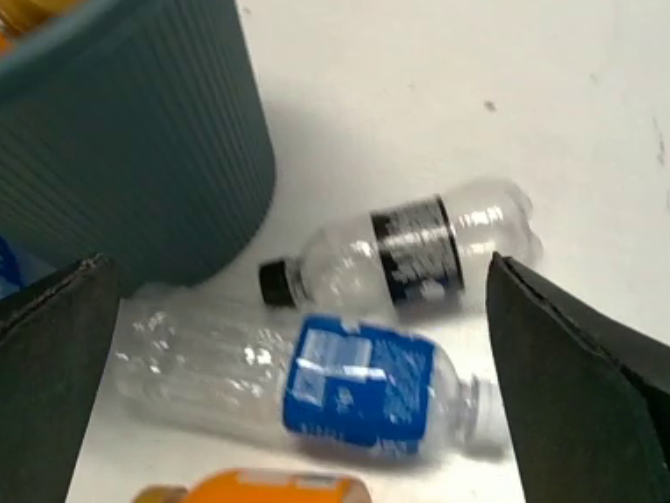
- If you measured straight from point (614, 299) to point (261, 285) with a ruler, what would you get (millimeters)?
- 202mm
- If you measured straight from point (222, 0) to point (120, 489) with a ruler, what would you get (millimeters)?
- 272mm
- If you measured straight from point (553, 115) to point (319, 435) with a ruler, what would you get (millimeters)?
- 259mm
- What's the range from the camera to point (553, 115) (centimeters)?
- 45.4cm
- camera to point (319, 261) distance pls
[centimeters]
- 38.3cm
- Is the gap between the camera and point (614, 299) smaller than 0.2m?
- No
